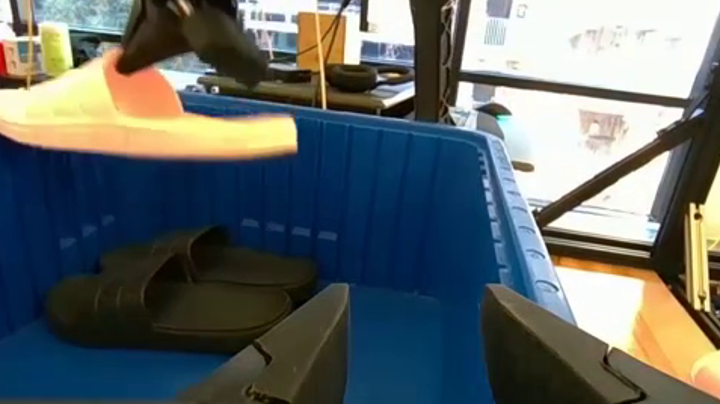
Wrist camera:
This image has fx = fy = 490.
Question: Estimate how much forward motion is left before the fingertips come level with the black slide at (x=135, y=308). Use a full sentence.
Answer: The fingertips would come level with the black slide at (x=135, y=308) after a forward move of 28.6 cm.

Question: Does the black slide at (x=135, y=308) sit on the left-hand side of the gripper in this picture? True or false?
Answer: True.

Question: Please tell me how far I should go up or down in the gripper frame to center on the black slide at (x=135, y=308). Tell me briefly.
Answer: You'd move 16.3 cm down.

